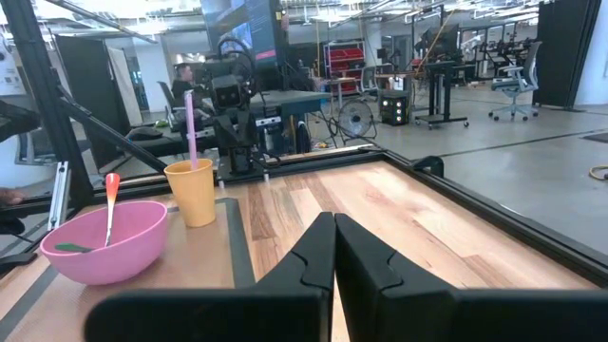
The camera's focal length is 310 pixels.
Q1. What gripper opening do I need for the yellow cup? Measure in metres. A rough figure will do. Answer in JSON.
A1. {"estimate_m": 0.06}

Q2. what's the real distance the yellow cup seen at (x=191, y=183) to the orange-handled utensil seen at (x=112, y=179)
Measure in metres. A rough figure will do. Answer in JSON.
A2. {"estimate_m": 0.12}

